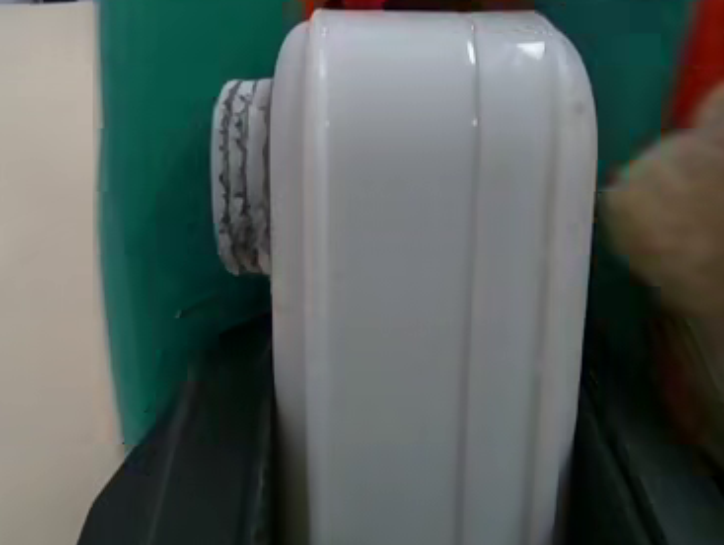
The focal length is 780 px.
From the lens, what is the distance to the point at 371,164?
65 millimetres

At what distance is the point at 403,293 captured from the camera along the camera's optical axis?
66mm

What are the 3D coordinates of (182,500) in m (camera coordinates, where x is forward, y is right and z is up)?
(0.061, -0.014, -0.018)

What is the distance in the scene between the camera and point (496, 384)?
66 millimetres

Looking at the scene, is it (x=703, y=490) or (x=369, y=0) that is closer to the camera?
(x=703, y=490)

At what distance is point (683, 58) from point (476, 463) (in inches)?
1.96

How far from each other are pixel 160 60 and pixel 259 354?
32 millimetres

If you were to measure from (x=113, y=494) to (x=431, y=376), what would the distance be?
0.093 feet

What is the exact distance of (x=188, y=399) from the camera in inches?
2.83

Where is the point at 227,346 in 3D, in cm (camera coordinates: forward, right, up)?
(7.9, -1.4, -0.8)

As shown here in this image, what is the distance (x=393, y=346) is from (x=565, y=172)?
2.1cm

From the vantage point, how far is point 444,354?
6.6 centimetres

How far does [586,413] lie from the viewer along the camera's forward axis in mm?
71

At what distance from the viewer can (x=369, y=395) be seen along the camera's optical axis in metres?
0.066

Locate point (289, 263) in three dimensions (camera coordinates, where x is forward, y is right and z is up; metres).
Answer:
(0.067, -0.006, 0.001)

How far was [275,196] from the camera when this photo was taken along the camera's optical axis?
0.226ft

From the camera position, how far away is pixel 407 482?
6.7cm

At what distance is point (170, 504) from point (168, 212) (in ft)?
0.107
